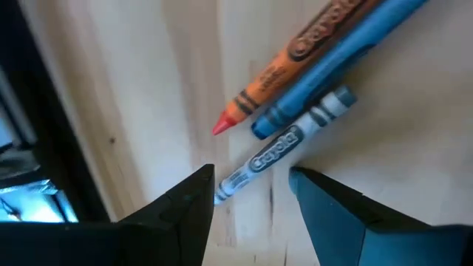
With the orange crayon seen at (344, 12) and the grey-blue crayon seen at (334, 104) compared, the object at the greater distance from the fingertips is the orange crayon.
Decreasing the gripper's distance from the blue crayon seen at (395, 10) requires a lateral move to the right.
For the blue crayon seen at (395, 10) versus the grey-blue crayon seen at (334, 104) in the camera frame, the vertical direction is up.
